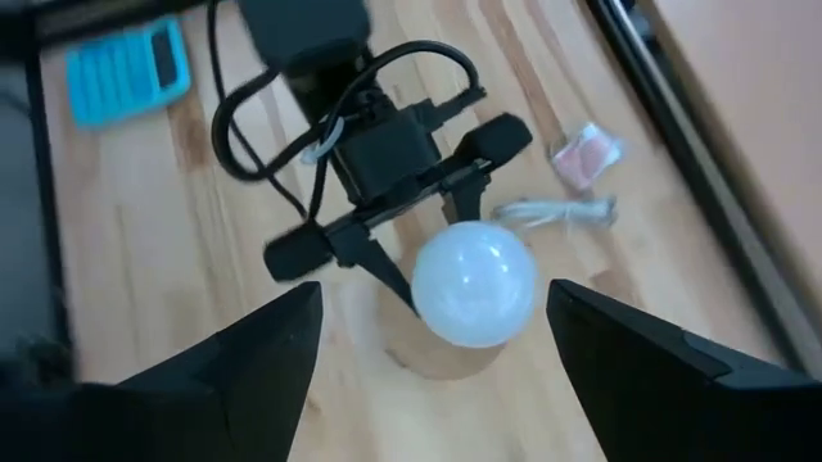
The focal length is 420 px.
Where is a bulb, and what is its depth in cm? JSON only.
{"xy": [474, 282], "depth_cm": 18.2}
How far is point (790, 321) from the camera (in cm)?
43.9
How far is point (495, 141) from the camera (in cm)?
27.3
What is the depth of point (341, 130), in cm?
23.9
